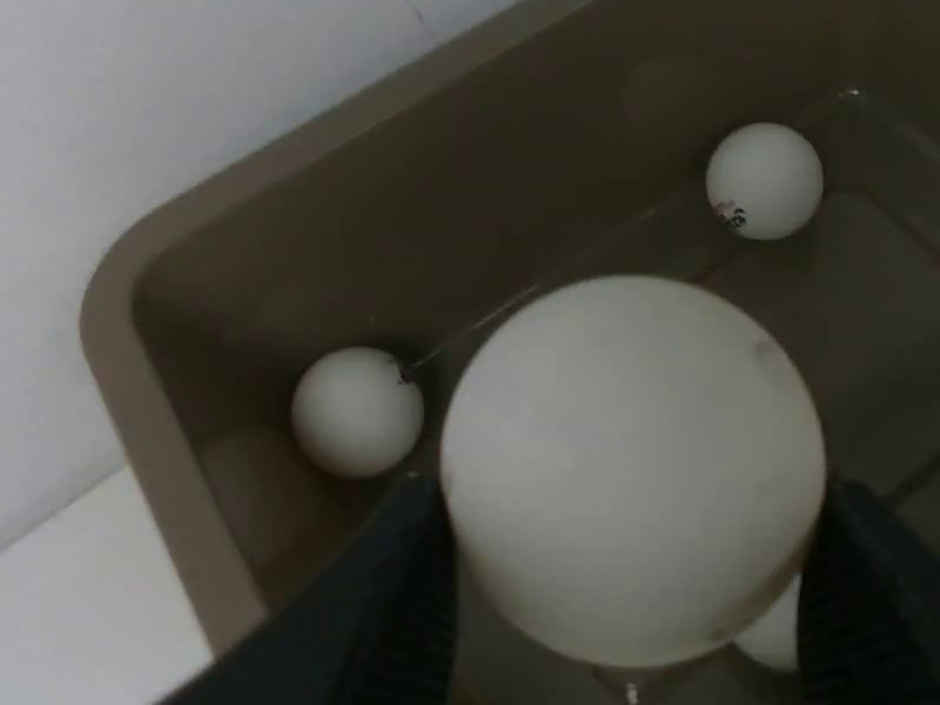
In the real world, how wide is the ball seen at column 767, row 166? 3.9 cm
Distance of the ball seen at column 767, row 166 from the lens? 35.0 cm
